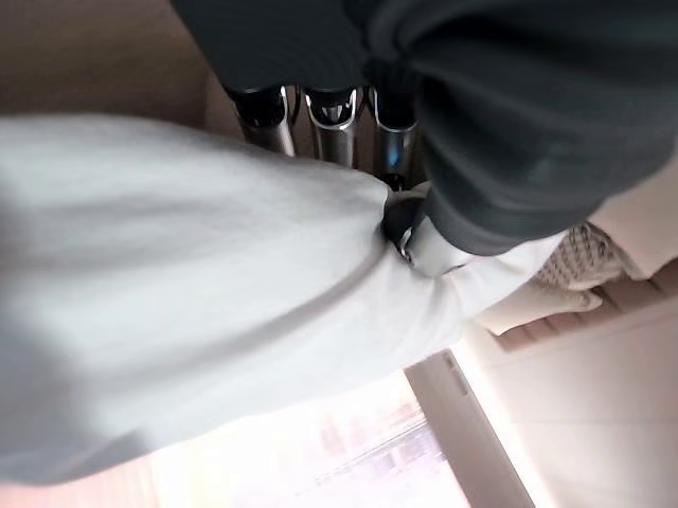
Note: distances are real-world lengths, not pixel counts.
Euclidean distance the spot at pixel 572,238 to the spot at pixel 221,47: 95 cm.
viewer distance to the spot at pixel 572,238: 83 cm.
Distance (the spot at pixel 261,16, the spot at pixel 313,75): 2 cm.
